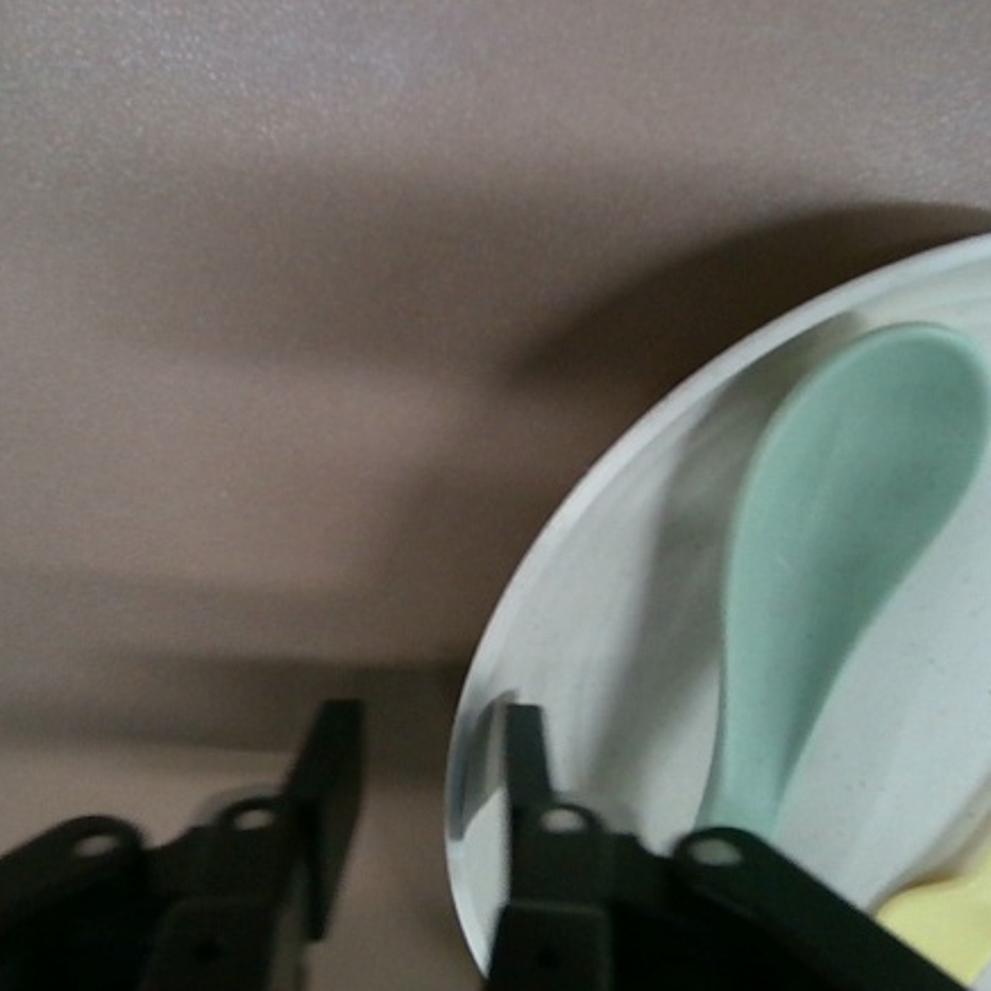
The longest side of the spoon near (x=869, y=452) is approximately 7.6 cm.
